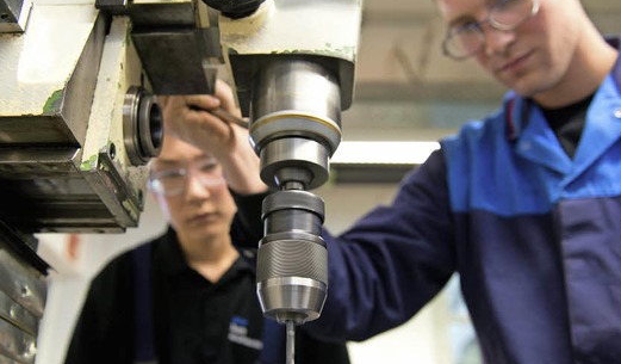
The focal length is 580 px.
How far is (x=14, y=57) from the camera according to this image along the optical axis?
56cm

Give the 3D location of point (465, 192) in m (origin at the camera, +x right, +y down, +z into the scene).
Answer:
(0.33, 0.02, 1.27)

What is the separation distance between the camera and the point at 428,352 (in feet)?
10.3

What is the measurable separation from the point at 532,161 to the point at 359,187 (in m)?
1.56

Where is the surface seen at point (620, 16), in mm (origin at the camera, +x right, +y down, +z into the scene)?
(1548, -828, 3000)

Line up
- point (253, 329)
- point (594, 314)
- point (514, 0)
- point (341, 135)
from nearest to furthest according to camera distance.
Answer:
point (341, 135) < point (594, 314) < point (514, 0) < point (253, 329)

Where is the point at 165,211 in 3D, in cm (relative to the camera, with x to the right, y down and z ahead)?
(-45, 9, 177)

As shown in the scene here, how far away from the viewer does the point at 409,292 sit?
1.22 metres

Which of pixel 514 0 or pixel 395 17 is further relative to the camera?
pixel 395 17

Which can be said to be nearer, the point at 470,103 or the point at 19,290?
the point at 19,290

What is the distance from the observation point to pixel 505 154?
1.28 metres

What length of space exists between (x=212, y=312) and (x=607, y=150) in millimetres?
1061

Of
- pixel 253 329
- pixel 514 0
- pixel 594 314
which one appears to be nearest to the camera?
pixel 594 314

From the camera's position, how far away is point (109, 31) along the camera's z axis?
0.63 meters

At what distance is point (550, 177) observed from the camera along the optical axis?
46.0 inches

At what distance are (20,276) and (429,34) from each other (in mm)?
2718

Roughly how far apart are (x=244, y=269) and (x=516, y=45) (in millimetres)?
910

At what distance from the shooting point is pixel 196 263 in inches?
68.5

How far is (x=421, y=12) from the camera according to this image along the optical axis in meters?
2.94

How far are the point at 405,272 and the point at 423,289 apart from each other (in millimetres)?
58

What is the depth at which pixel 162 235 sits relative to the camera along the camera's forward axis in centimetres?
181

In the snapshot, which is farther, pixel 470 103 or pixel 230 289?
pixel 470 103

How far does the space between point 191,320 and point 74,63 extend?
3.92 ft
